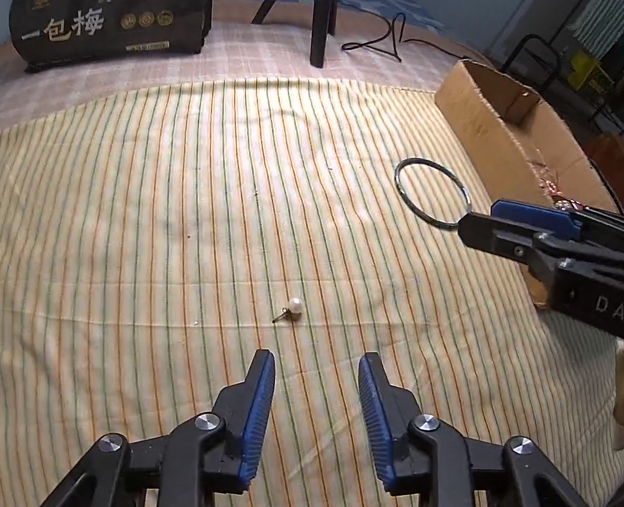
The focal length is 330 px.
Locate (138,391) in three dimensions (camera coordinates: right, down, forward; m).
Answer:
(-0.086, 0.066, 0.133)

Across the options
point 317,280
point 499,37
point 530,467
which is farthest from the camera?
point 499,37

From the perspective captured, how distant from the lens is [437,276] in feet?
0.682

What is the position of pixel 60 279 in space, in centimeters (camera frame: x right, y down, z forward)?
(-14.4, 1.2, 14.6)

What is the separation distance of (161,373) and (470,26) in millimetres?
2274

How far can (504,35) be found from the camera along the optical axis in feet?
4.949

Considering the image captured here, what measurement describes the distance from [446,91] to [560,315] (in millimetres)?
255

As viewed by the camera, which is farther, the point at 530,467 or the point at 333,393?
the point at 333,393

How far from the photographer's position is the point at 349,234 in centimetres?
20.6

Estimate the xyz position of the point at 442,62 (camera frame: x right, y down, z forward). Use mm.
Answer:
(201, -303, 418)

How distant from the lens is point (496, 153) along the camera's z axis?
9.68 inches

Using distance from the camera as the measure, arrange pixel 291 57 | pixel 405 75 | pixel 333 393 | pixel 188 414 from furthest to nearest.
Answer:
pixel 405 75
pixel 291 57
pixel 333 393
pixel 188 414

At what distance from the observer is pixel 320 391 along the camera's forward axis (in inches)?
6.15

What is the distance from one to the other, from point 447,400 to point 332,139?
8.09 inches

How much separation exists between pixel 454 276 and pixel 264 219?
13.5 centimetres

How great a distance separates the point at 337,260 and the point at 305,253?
0.066 feet

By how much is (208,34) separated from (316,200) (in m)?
0.275

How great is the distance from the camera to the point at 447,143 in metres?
0.290

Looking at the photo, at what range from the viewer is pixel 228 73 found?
0.877 feet

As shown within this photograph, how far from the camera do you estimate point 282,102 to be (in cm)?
25.6

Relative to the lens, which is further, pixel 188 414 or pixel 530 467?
pixel 188 414

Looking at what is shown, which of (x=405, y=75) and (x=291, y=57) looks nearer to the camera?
(x=291, y=57)

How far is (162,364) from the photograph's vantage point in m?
0.143
